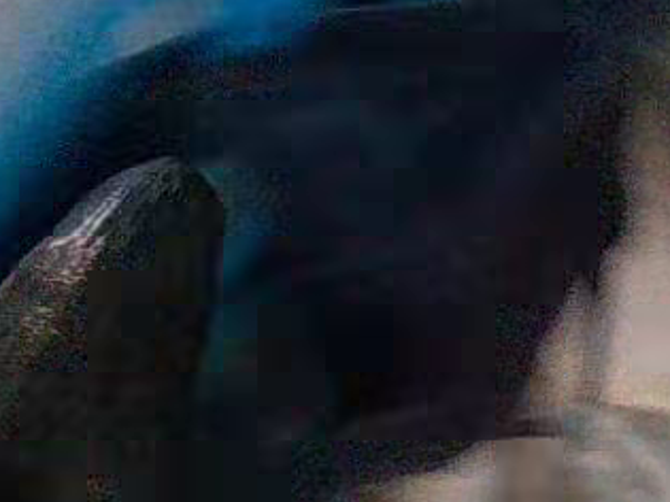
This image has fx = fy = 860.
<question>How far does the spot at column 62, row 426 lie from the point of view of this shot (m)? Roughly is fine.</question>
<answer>about 0.07 m</answer>
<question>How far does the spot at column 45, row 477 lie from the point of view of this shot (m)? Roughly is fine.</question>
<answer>about 0.07 m</answer>
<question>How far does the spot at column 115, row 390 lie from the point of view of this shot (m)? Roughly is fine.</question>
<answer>about 0.08 m</answer>
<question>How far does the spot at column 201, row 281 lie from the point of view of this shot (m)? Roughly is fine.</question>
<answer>about 0.10 m</answer>
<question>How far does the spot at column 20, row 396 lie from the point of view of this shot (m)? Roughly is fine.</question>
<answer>about 0.06 m</answer>
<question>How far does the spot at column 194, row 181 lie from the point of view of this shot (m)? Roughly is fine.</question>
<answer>about 0.10 m</answer>
